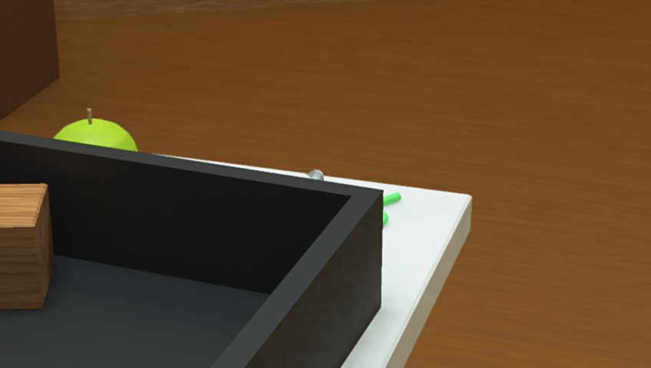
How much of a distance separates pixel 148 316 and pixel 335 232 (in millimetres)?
133

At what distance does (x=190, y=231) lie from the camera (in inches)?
32.33

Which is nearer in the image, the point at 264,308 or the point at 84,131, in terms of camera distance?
the point at 264,308

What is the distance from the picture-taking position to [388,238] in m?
0.891

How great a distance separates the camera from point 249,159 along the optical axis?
10.706 ft

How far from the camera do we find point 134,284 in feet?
2.722

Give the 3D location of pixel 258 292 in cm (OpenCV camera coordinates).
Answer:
(-3.9, 6.4, 82.1)

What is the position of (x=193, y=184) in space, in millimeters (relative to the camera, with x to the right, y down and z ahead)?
(-76, 0, 807)

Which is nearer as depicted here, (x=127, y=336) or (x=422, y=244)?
(x=127, y=336)

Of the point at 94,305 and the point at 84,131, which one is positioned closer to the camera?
the point at 94,305

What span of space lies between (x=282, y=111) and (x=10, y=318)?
275.6 centimetres

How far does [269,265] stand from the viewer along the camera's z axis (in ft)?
2.661

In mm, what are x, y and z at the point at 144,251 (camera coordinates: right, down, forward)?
(-108, 40, 838)

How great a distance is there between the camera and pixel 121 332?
78.0 centimetres

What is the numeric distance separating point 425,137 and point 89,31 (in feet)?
4.004

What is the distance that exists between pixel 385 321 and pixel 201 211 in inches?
4.88

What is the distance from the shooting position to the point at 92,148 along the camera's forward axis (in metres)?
0.833

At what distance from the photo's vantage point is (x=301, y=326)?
67.9cm

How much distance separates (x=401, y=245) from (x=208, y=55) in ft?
10.111

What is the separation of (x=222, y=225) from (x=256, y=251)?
0.025 metres

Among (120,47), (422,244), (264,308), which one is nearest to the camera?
(264,308)

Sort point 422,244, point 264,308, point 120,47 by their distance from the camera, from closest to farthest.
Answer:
point 264,308 → point 422,244 → point 120,47

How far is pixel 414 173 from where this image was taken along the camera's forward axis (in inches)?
125.75
